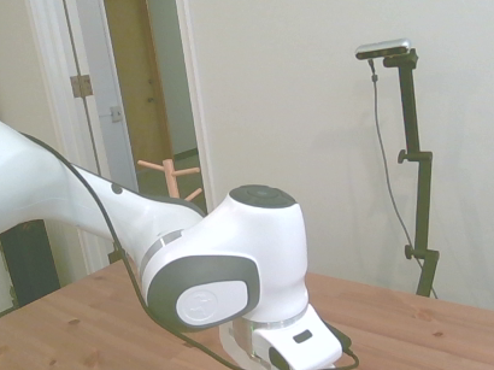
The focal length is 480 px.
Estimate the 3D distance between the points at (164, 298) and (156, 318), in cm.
3.0
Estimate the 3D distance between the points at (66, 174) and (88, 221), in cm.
6.3
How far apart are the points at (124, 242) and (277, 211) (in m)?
0.189
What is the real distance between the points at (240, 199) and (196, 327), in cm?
12.8
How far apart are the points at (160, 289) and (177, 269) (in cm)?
2.5
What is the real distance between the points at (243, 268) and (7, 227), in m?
0.212
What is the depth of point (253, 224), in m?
0.458
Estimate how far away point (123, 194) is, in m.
0.526
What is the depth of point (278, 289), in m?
0.483
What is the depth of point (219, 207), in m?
0.477
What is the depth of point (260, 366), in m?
0.557
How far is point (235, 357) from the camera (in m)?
0.610
